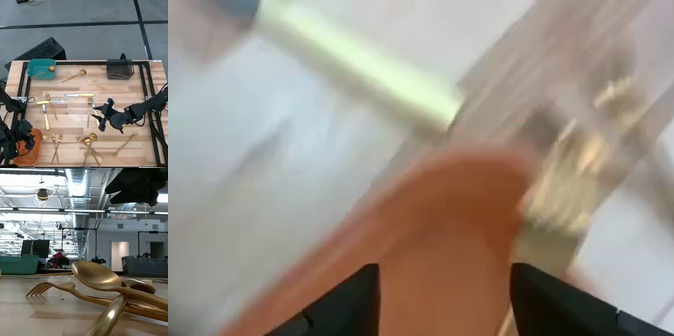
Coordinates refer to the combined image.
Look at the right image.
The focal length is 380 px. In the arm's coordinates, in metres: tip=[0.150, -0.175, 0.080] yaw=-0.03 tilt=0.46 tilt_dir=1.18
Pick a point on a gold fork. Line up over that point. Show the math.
Gold fork: pixel (549, 223)
Spot straight below the gripper: (401, 265)
Error right in the image ≈ 0.079 m
Error up in the image ≈ 0.022 m
Image right, in the arm's axes = (cos(yaw), sin(yaw)) = (cos(-0.03), sin(-0.03)) = (1.000, -0.030)
Image up, in the arm's axes = (-sin(yaw), cos(yaw)) = (0.030, 1.000)
Move = error right × image right + error up × image up = 0.079 × (1.000, -0.030) + 0.022 × (0.030, 1.000) = (0.080, 0.020) m
Target = tip + move = (0.150, -0.175) + (0.080, 0.020) = (0.230, -0.155) m
Distance to move = √(0.080² + 0.020²) = 0.082 m
Lined up before the move (within 0.02 m)? 0.082 ≥ 0.02, so no
